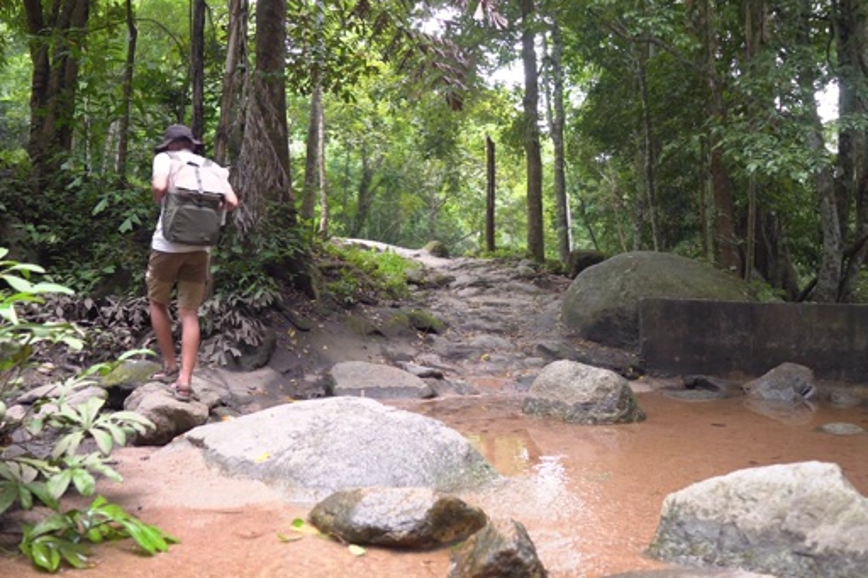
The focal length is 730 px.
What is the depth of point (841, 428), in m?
5.211
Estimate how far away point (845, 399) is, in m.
6.301
